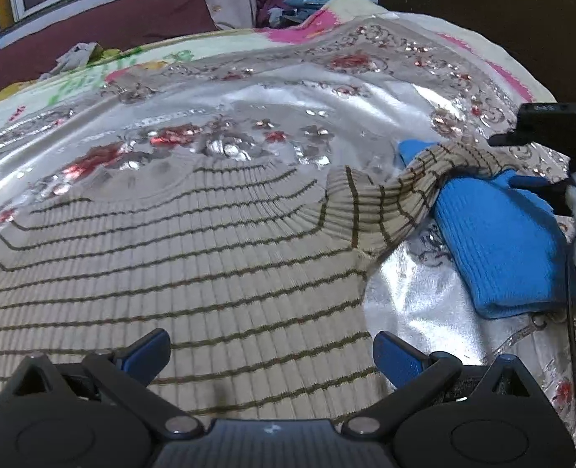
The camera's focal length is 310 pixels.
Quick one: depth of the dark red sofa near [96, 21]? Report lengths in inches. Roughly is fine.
The depth is 51 inches.
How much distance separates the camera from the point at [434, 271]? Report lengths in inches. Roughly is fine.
The point at [434, 271] sits about 10 inches away.
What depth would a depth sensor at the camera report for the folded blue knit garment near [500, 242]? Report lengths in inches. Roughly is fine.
Roughly 10 inches from the viewpoint.
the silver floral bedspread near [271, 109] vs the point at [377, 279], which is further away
I'd go with the silver floral bedspread near [271, 109].
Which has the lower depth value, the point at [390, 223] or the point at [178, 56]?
The point at [390, 223] is closer.
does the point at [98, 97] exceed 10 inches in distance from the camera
yes
